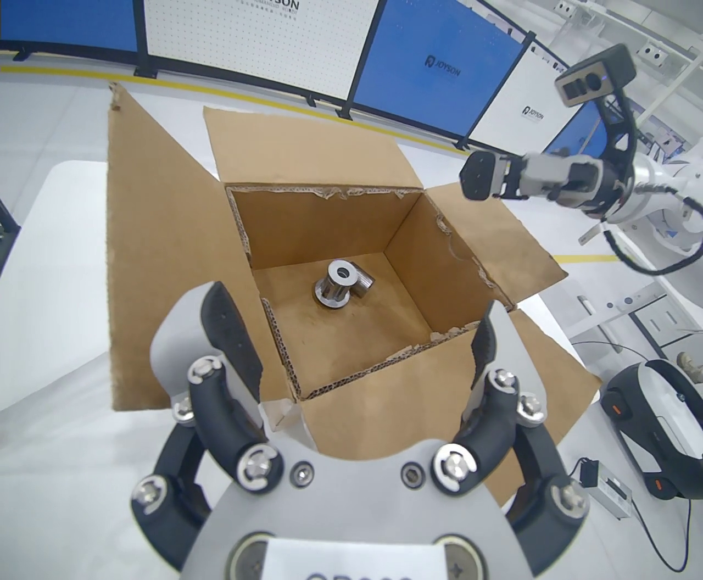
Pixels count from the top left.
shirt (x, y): Not visible
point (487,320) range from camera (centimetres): 10.9
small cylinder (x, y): (364,284)
